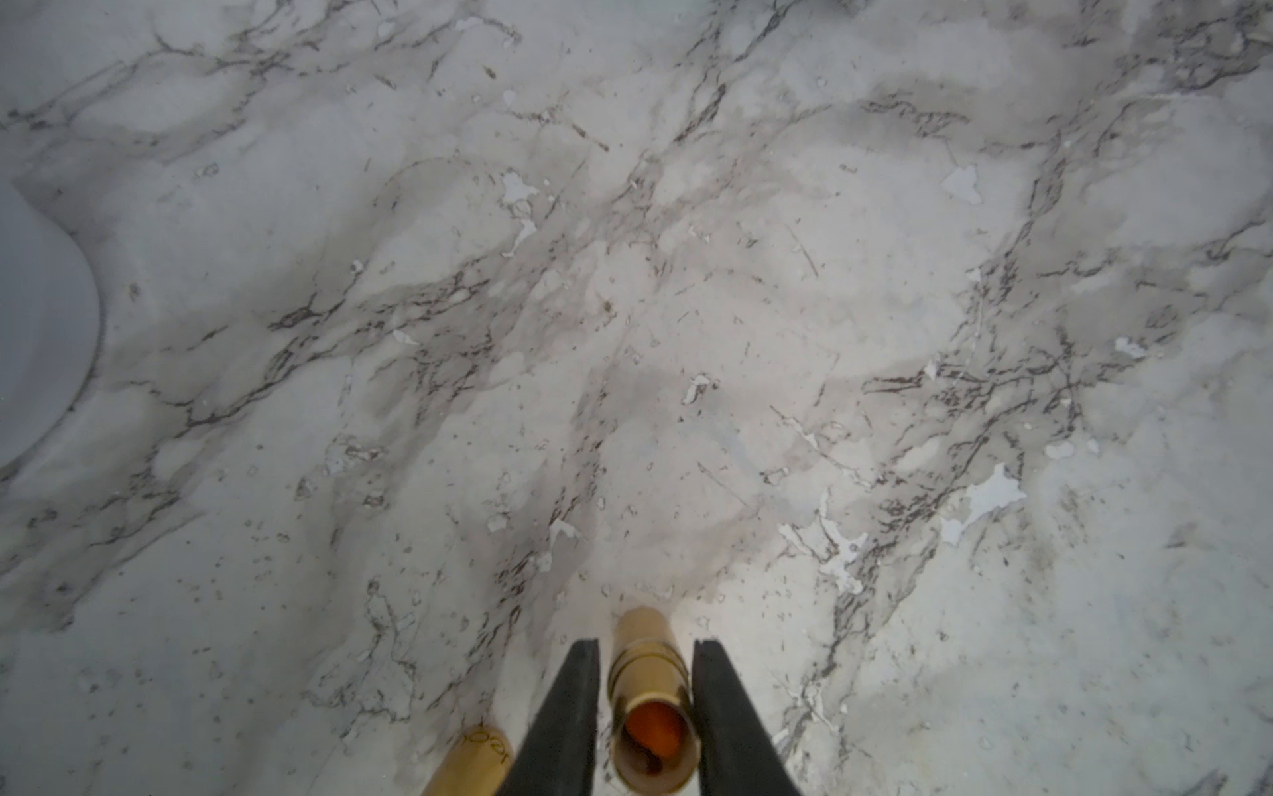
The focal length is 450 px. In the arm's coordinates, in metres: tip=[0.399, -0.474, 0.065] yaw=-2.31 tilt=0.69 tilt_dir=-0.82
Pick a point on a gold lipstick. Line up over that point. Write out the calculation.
Gold lipstick: at (651, 696)
Where the gripper would land: (643, 658)
Gap right in the image ≈ 0.001 m
Gap up in the image ≈ -0.002 m
Image right, in the arm's axes = (cos(yaw), sin(yaw)) = (cos(-2.31), sin(-2.31)) = (-0.674, -0.739)
Image up, in the arm's axes = (-sin(yaw), cos(yaw)) = (0.739, -0.674)
Move = gap right * image right + gap up * image up = 0.001 * (-0.674, -0.739) + (-0.002) * (0.739, -0.674) = (-0.002, 0.001) m
Goal = tip + move = (0.399, -0.474) + (-0.002, 0.001) = (0.397, -0.473) m
Length of the move = sqrt((-0.002)^2 + 0.001^2) = 0.002 m
Lined up to begin with (within 0.02 m)? 0.002 < 0.02, so yes
